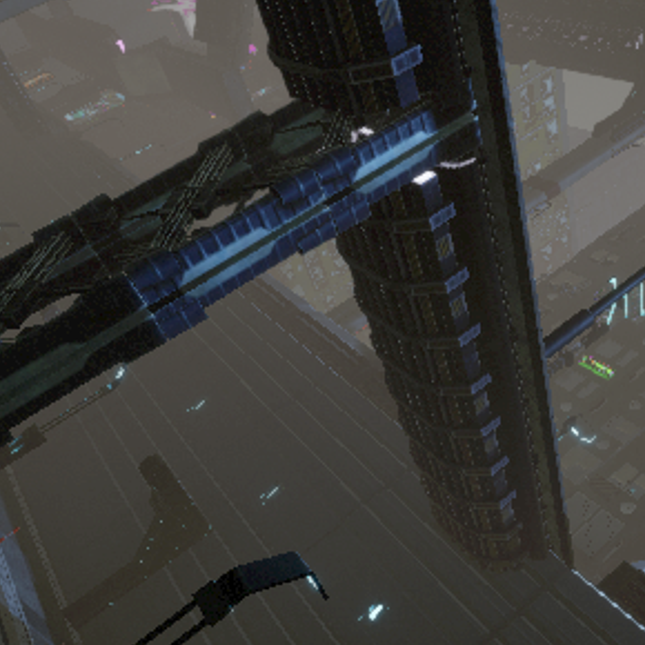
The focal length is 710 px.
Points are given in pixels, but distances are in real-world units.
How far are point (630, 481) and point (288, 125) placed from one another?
25.2 meters

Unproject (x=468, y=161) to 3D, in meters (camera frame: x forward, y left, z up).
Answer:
(11.66, -2.41, 2.60)

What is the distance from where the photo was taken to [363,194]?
1099 centimetres

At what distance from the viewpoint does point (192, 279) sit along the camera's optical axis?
32.9ft

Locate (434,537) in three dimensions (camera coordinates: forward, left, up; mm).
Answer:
(20290, -3329, -6325)

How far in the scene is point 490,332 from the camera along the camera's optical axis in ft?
45.1

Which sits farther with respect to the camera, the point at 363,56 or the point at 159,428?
the point at 159,428

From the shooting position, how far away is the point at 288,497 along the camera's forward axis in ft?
77.2

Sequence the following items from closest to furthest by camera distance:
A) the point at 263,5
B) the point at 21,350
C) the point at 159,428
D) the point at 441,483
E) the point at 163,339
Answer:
the point at 21,350
the point at 163,339
the point at 263,5
the point at 441,483
the point at 159,428

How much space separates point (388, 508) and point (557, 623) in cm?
620

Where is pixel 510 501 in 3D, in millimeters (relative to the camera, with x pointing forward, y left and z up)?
(16919, -4646, -4424)

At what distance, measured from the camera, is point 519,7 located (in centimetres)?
4998

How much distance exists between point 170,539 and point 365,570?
6.33 m

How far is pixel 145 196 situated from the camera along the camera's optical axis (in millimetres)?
12009

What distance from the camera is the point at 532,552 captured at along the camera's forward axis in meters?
18.5

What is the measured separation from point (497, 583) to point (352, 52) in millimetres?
14338

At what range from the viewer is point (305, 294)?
7220 cm

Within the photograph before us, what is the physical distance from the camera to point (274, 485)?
2399cm

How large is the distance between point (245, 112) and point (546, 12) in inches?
1021

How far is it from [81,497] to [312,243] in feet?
64.7

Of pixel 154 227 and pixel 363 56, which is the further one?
pixel 154 227

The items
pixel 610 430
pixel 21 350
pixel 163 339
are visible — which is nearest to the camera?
pixel 21 350

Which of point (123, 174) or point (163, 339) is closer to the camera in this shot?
point (163, 339)
